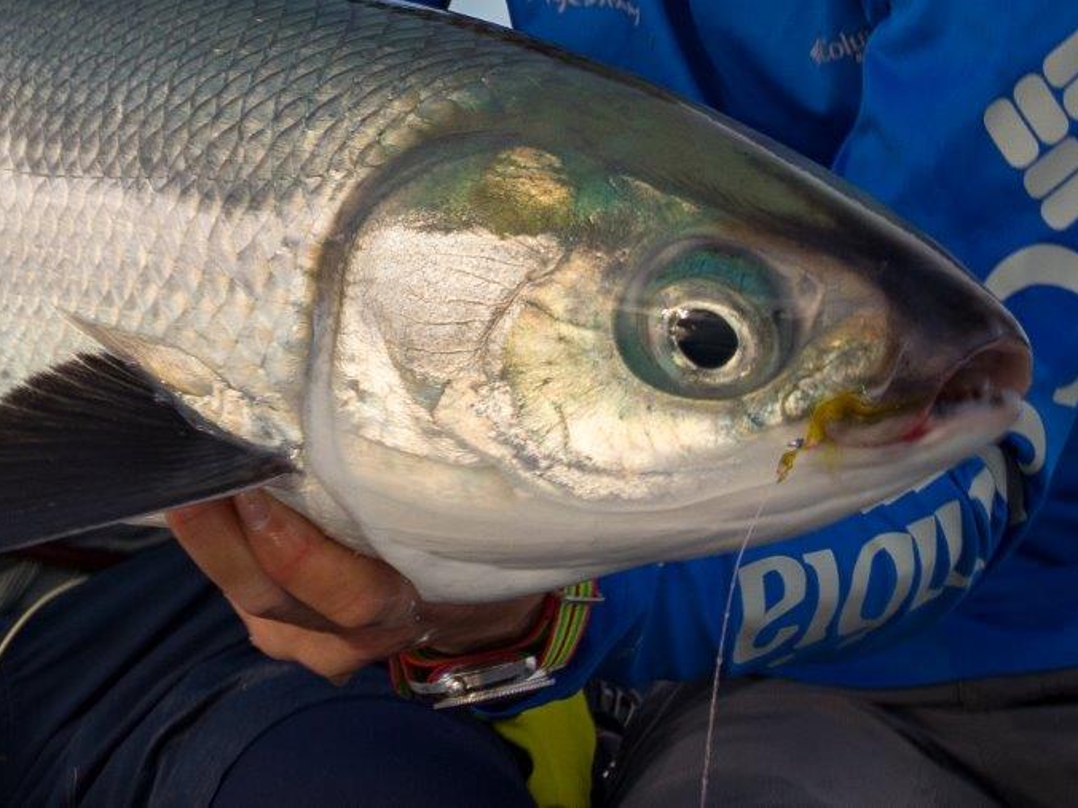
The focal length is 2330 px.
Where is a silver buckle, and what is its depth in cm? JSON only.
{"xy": [483, 682], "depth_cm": 63.3}
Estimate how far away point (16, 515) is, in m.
0.537
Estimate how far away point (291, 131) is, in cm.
54.7
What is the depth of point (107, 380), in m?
0.550
